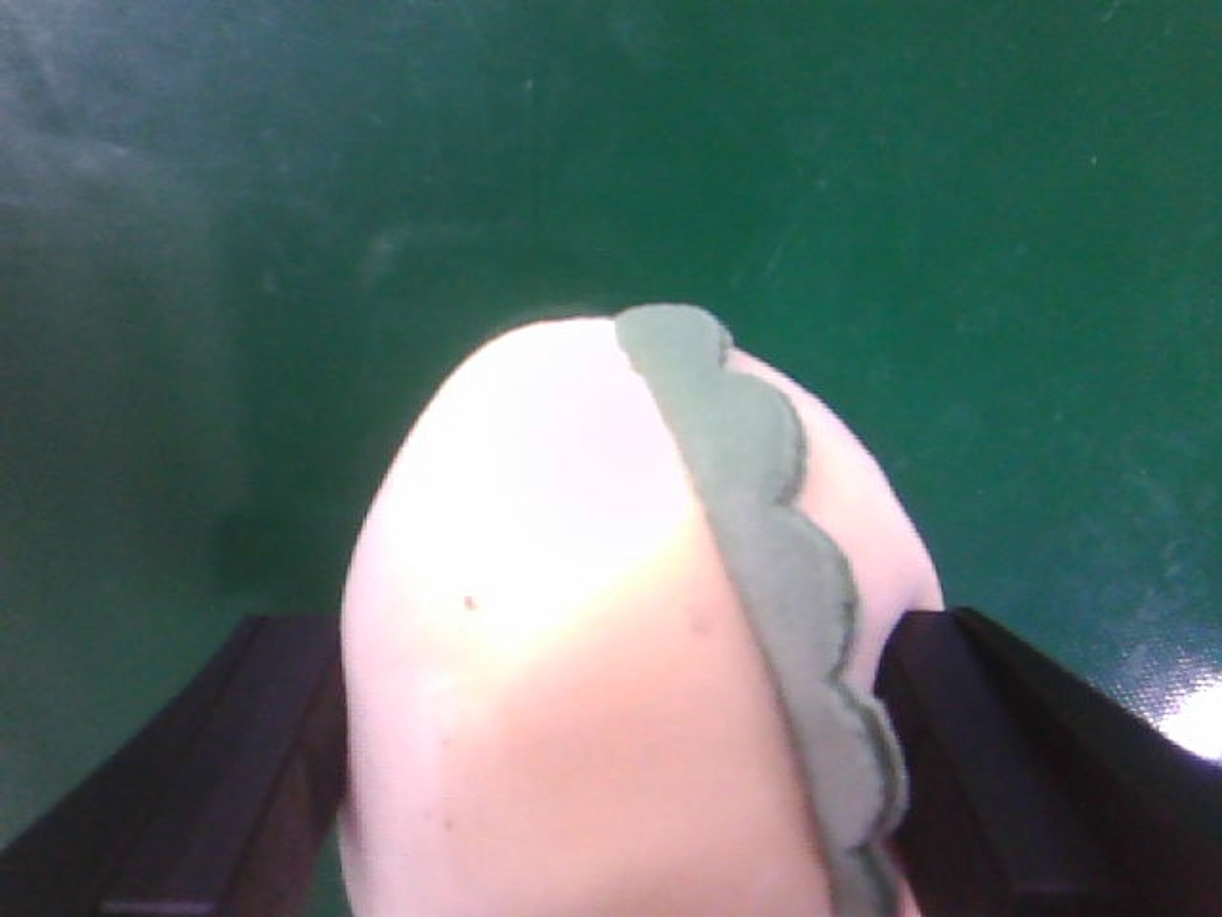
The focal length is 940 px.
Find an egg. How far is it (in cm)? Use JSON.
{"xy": [579, 734], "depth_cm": 8.6}
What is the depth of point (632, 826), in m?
0.084
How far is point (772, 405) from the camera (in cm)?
9.9
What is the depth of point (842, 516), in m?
0.101
